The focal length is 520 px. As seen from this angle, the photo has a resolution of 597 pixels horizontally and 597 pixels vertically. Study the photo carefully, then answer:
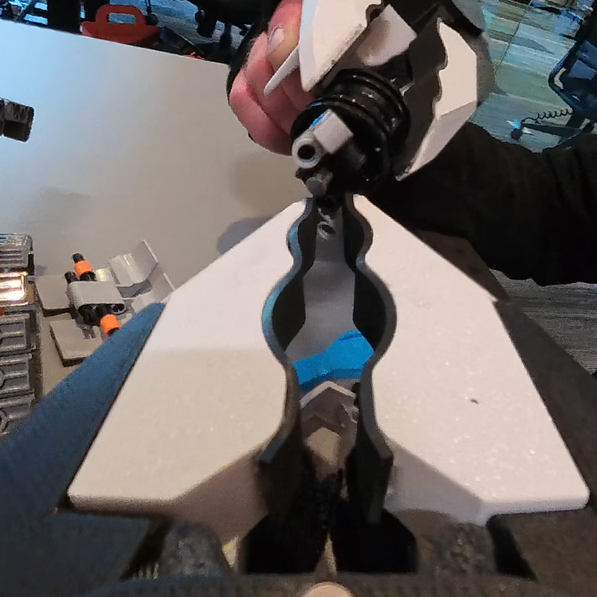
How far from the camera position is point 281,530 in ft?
0.675

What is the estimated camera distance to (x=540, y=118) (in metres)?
3.142

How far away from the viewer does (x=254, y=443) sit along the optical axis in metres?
0.072

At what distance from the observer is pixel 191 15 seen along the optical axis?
2.930 m

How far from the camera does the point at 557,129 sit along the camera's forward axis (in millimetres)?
3041

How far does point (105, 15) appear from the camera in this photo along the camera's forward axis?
6.143 feet

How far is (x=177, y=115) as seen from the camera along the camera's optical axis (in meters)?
0.437

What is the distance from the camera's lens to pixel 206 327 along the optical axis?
0.299ft

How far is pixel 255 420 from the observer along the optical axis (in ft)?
0.247

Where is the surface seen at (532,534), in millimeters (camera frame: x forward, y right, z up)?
(61, 27, -27)

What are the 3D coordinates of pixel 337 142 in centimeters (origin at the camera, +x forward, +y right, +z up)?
(13.5, 1.1, 4.2)
